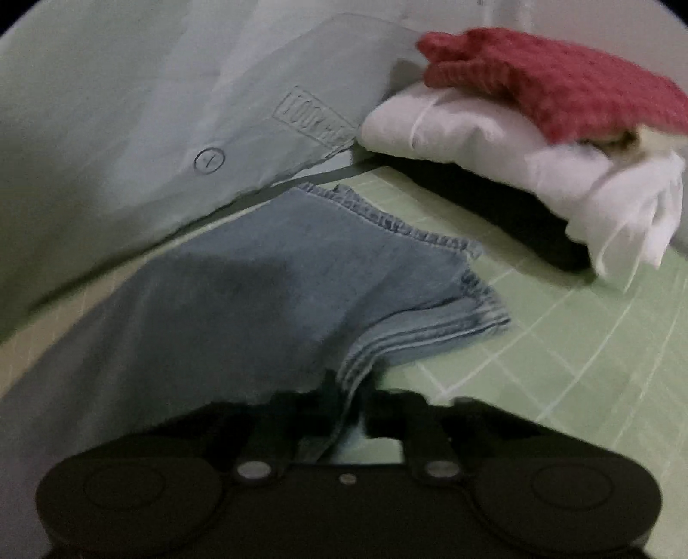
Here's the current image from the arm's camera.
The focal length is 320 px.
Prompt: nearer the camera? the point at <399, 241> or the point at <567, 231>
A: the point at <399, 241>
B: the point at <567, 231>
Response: B

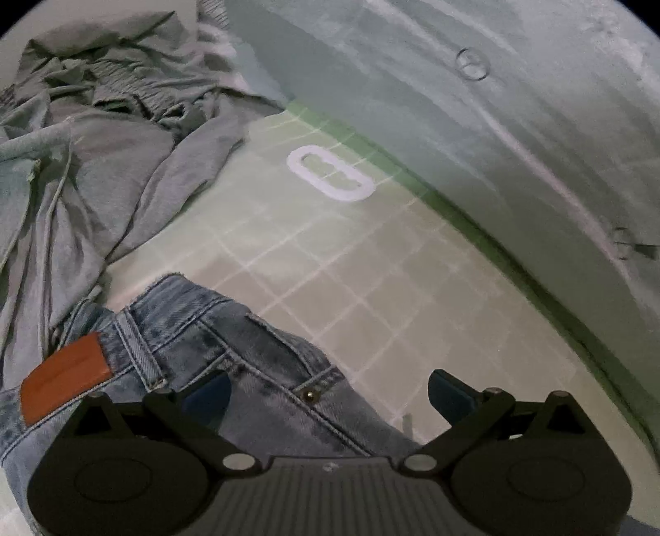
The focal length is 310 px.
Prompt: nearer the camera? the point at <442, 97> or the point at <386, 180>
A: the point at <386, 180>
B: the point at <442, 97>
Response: B

